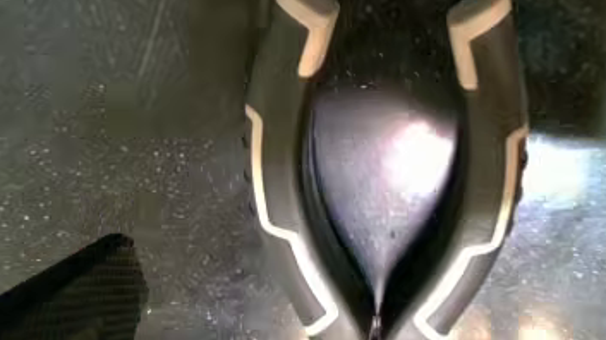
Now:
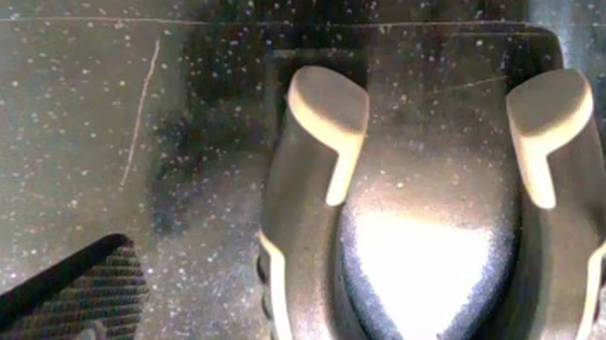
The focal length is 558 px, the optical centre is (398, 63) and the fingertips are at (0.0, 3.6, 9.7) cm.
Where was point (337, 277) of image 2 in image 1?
[307, 157]
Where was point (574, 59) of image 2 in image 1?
out of view
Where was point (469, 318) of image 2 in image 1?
[419, 217]
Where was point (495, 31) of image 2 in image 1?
out of view
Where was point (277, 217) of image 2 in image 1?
[258, 87]
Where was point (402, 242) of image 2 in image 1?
[365, 138]
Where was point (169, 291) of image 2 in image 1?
[169, 173]
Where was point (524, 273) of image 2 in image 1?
[461, 165]
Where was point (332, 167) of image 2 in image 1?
[303, 42]
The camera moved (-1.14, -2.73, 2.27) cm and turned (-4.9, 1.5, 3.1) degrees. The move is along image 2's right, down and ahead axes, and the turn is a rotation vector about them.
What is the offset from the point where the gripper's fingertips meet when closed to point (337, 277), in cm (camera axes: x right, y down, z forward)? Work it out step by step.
Match in image 1: (307, 157)
Lens distortion: small
Corrected for the turn = (307, 157) rotated by (4.9, -1.5, -3.1) degrees = (297, 114)
Disparity in y = 114 − 277 = -163 px
Pixels from centre = 114 − 63 = 51 px
Depth = (focal length × move down − pixels from centre × move ahead) / disparity = (558 × (-2.73) − 51 × 2.27) / (-163) = (-1523.34 − 115.77) / (-163) = -1639.11 / (-163) = 10.1 cm
Right of the camera = (x − centre x) × depth / focal length = (337 − 398) × 10.1 / 558 = -1.1 cm
Down from the camera = (y − centre y) × depth / focal length = (277 − 63) × 10.1 / 558 = 3.9 cm
Offset = (right, down, depth) − fingertips = (-1.1, 3.9, 10.1) − (0.0, 3.6, 9.7) = (-1.1, 0.3, 0.4) cm
Would the fingertips close on that exact spot? yes
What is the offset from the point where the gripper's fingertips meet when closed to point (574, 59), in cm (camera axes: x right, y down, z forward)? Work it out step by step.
Match in image 1: out of view, so can't triangulate
Estimated depth ≈ 9.3 cm
Right of the camera = (x − centre x) × depth / focal length = (574 − 398) × 9.3 / 558 = 2.9 cm
Down from the camera = (y − centre y) × depth / focal length = (59 − 63) × 9.3 / 558 = -0.1 cm
Offset = (right, down, depth) − fingertips = (2.9, -0.1, 9.3) − (0.0, 3.6, 9.7) = (2.9, -3.7, -0.4) cm
Would the fingertips close on that exact spot? no
